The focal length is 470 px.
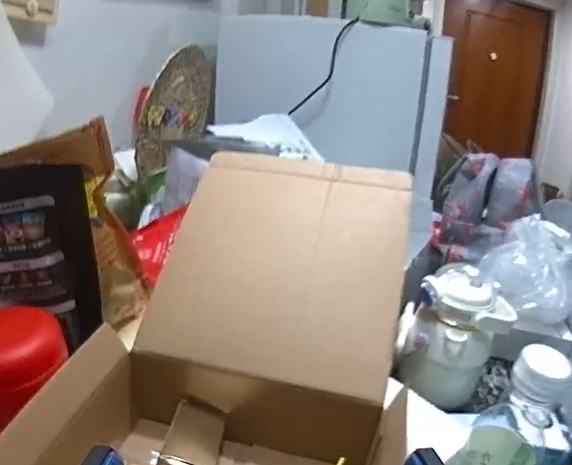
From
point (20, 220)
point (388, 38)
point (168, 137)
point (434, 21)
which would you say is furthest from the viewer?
point (434, 21)

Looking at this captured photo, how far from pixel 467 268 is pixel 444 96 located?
1.914 ft

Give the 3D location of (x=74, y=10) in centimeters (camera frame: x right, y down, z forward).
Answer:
(-32.2, -37.1, 63.4)

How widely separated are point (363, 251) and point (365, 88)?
625mm

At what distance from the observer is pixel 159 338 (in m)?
0.40

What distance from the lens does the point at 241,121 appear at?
3.445ft

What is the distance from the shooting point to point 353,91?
0.97 metres

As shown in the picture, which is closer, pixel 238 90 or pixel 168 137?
pixel 168 137

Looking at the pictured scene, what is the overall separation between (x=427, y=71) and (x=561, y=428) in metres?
0.75

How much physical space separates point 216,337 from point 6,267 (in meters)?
0.20

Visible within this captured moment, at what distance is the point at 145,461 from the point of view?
376mm

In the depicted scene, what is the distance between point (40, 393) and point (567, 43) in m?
3.79

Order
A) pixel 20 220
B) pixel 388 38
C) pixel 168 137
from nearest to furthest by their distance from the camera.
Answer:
pixel 20 220
pixel 168 137
pixel 388 38

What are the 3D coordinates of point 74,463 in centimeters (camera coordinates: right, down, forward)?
(-17.0, 17.8, 31.1)

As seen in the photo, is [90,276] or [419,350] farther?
[419,350]

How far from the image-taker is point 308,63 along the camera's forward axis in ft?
3.17

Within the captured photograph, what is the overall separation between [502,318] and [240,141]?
0.39 metres

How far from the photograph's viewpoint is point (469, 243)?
699mm

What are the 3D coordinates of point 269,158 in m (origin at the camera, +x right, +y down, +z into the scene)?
(-0.018, -0.084, 0.526)

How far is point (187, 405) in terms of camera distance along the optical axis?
1.296ft

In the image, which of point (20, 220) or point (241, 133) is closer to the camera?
point (20, 220)

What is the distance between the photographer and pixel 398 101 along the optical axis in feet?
3.16

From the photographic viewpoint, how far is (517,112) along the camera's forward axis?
3.49 m
